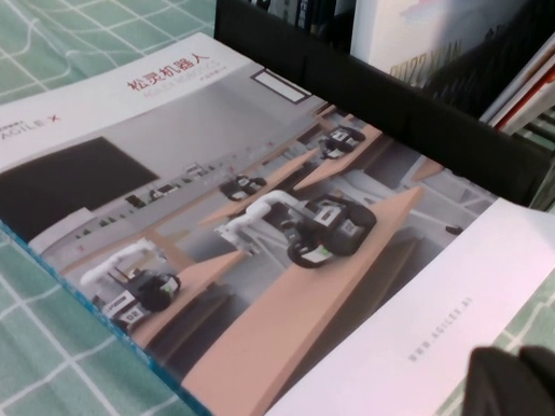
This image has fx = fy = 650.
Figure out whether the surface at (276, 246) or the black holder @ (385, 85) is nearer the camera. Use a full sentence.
The nearer to the camera, of the black holder @ (385, 85) and the surface at (276, 246), is the surface at (276, 246).

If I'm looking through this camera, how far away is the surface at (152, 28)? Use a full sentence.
Looking through the camera, the surface at (152, 28) is about 56.2 cm away.

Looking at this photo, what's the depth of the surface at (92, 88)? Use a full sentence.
The estimated depth of the surface at (92, 88) from the camera is 39.1 cm.

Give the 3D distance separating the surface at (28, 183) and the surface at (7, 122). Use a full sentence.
The direct distance between the surface at (28, 183) and the surface at (7, 122) works out to 5.6 cm.

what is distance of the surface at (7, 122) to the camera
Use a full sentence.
The camera depth at the surface at (7, 122) is 35.5 cm.

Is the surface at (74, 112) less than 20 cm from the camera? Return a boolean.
false

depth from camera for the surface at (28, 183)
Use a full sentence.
The surface at (28, 183) has a depth from the camera of 31.9 cm.

